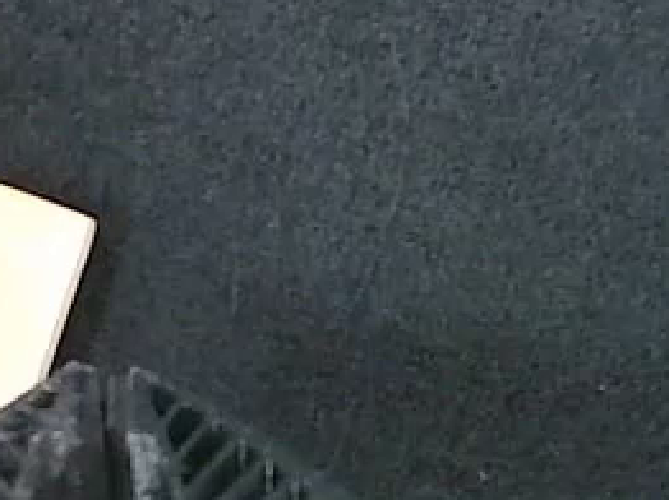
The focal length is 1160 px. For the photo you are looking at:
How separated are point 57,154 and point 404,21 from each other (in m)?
0.050

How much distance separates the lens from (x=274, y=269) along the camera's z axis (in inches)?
6.03

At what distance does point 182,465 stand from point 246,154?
51mm

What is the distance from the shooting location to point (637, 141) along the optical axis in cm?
16.1

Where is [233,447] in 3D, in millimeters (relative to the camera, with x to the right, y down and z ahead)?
(-10, 20, 119)

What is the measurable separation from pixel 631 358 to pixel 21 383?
80 millimetres

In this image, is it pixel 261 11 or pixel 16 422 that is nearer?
pixel 16 422

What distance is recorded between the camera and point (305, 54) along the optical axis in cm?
15.6

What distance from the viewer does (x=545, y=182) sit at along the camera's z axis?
0.521ft

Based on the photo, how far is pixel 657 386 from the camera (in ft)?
0.522

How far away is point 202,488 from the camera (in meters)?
0.113

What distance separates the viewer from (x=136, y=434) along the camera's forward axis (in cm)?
12.0

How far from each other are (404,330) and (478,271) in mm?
13

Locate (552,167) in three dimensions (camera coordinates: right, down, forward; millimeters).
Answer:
(29, -11, 159)

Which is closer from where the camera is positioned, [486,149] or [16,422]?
[16,422]

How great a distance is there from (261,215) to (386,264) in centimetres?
1.8

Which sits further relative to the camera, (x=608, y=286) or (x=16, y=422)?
(x=608, y=286)

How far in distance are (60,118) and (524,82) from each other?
0.062 meters

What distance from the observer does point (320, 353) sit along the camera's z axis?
15.3 cm

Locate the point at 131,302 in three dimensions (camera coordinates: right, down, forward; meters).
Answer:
(-0.027, 0.007, 0.150)

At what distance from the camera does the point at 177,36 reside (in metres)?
0.153
